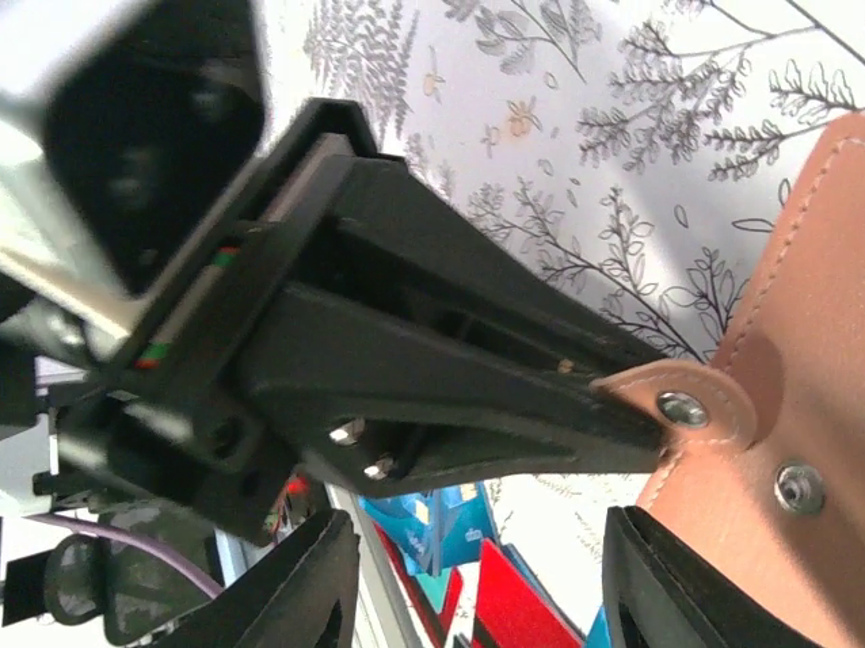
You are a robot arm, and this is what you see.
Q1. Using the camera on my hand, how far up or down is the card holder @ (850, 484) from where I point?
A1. up 0.015 metres

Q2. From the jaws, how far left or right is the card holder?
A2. right 0.053 metres

